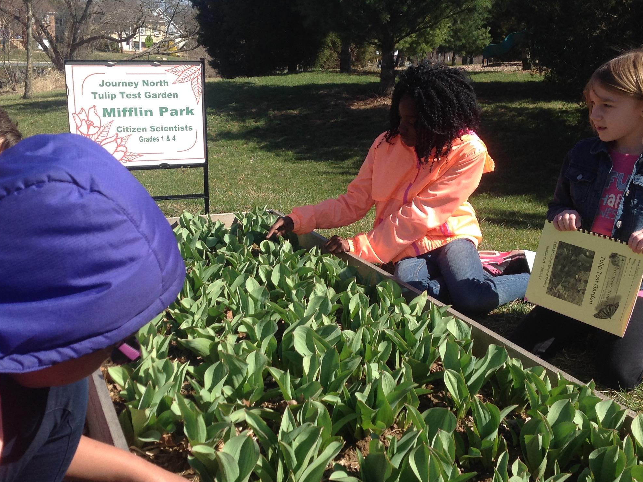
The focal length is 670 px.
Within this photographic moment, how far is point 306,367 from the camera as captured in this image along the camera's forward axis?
2.50m

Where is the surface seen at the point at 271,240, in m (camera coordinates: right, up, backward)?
(-0.32, 0.00, -4.33)

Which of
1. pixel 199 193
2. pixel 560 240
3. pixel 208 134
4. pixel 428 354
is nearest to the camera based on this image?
pixel 428 354

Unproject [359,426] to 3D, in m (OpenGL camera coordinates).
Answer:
(0.14, -0.66, -2.37)

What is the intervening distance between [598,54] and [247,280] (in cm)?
863

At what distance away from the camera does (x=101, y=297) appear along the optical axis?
1027mm

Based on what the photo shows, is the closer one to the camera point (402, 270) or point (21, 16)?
point (402, 270)

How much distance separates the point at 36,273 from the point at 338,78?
813 inches

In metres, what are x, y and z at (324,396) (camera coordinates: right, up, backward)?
(0.01, -0.54, -2.32)

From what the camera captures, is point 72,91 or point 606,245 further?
point 72,91

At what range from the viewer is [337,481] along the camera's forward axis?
2.22 metres

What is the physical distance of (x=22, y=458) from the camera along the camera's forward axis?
1305 millimetres

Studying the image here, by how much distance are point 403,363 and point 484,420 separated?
486mm

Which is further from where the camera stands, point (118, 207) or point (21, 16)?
point (21, 16)

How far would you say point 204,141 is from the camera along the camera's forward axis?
5528 millimetres

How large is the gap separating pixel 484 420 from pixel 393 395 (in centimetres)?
31

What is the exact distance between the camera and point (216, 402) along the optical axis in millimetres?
2183

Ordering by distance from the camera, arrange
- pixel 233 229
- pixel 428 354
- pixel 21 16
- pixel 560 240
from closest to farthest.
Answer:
1. pixel 428 354
2. pixel 560 240
3. pixel 233 229
4. pixel 21 16

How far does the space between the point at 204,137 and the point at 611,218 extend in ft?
11.0

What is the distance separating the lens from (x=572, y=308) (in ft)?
10.4

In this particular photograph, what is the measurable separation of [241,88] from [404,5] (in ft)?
21.6

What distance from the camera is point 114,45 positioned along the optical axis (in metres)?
55.4

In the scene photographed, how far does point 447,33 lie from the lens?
54.2 feet
